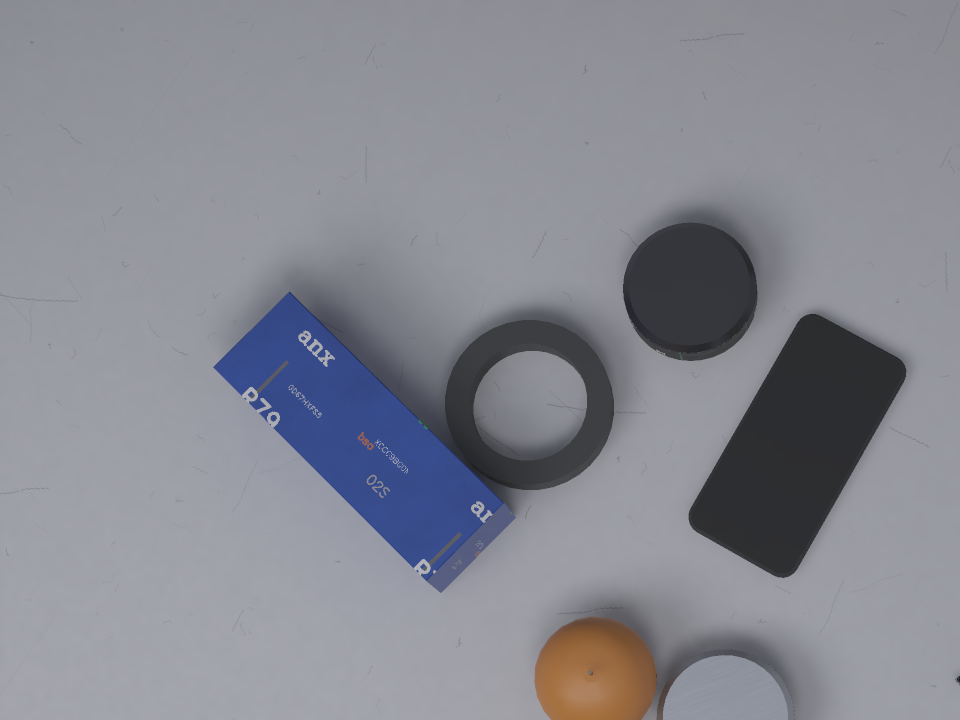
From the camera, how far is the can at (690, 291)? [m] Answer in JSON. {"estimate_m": 1.76}
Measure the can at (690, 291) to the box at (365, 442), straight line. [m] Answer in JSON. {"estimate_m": 0.23}
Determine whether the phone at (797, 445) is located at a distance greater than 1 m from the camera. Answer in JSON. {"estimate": true}
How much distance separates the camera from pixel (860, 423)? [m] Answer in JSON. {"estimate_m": 1.75}
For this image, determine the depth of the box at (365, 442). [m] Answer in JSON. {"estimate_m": 1.73}
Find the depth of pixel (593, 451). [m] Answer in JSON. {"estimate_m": 1.75}
